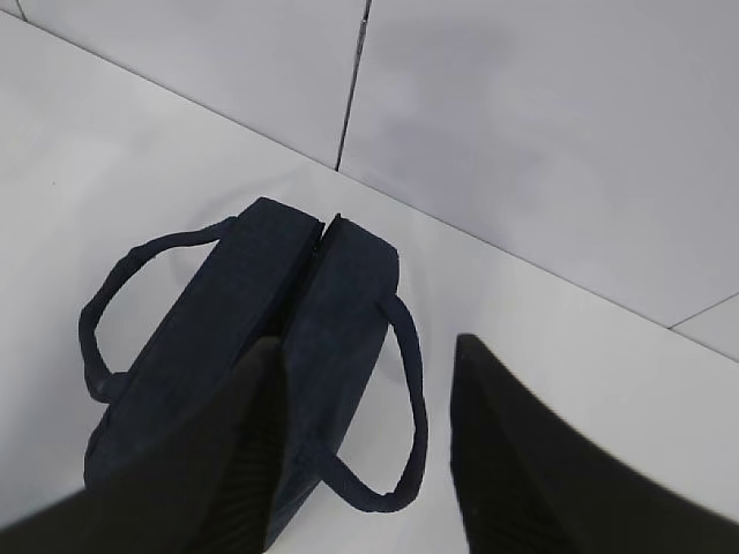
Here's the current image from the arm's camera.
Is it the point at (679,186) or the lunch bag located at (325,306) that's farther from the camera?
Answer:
point at (679,186)
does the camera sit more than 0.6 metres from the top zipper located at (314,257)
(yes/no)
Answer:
no
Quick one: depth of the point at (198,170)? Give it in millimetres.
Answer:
606
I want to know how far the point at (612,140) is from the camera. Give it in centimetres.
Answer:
43
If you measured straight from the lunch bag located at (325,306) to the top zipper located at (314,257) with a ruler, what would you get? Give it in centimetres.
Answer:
4
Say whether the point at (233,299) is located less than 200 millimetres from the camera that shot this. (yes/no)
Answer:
no
